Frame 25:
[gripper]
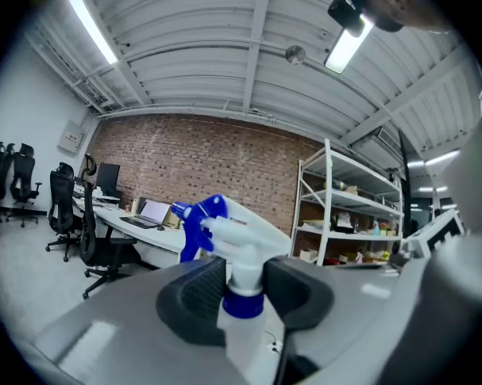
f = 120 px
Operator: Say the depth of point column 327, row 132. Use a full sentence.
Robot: Looking through the camera, point column 327, row 132 is about 1.91 meters away.
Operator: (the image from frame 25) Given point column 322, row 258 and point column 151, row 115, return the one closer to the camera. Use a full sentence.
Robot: Measured from the camera, the closer of point column 322, row 258 and point column 151, row 115 is point column 322, row 258.
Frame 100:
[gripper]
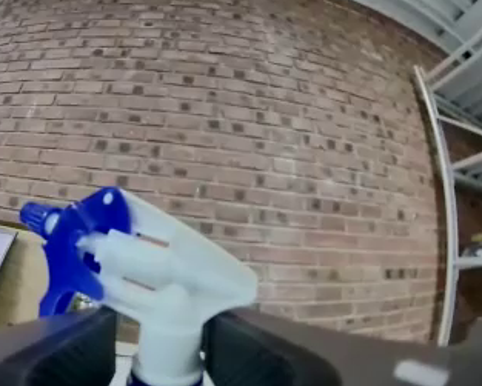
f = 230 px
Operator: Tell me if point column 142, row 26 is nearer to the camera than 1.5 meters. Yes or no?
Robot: yes
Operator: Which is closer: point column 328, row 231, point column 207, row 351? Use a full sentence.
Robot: In the depth comparison of point column 328, row 231 and point column 207, row 351, the closer one is point column 207, row 351.
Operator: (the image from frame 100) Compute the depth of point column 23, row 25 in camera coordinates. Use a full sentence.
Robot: The estimated depth of point column 23, row 25 from the camera is 0.61 meters.
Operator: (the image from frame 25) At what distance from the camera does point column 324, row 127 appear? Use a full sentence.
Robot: The photo places point column 324, row 127 at a depth of 1.83 meters.
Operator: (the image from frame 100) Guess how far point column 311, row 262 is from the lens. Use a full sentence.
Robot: The camera sees point column 311, row 262 at a depth of 0.78 meters.
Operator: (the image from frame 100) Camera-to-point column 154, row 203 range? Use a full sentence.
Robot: The estimated depth of point column 154, row 203 from the camera is 0.65 meters.
